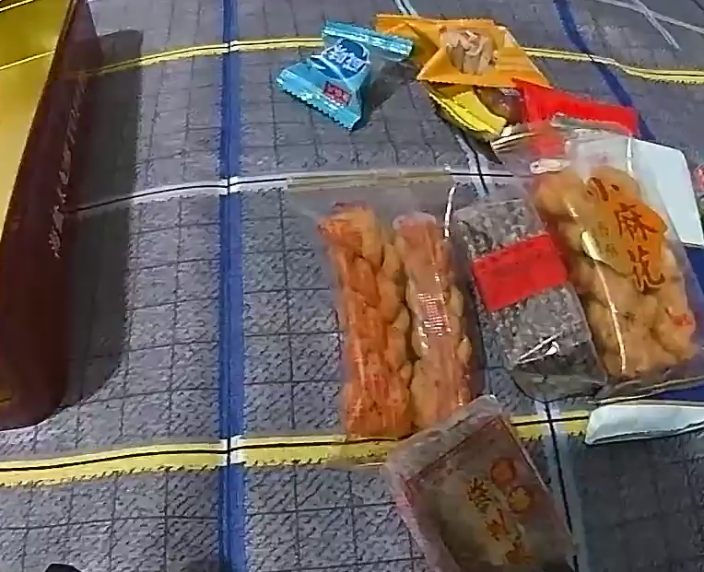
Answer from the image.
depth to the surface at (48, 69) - 19.0 cm.
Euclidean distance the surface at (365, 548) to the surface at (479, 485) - 4.0 cm.
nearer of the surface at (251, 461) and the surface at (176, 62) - The surface at (251, 461).
